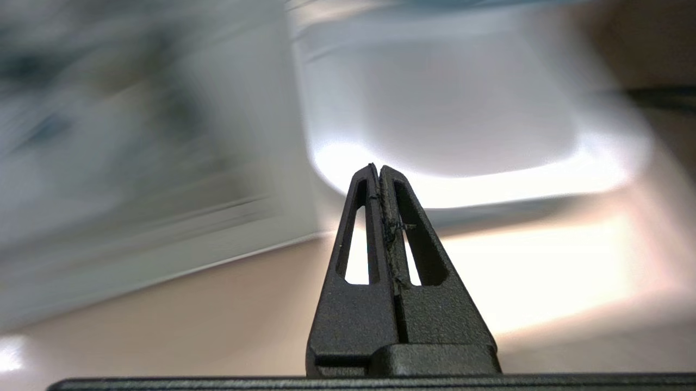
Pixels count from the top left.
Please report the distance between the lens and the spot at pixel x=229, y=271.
0.392 m

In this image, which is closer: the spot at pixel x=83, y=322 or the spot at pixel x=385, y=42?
the spot at pixel x=83, y=322

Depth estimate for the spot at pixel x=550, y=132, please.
0.496 m

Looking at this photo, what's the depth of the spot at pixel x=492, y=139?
0.498 m

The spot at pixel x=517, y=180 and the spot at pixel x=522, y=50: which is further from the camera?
the spot at pixel x=522, y=50

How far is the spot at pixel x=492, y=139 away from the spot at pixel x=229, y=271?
0.388 m

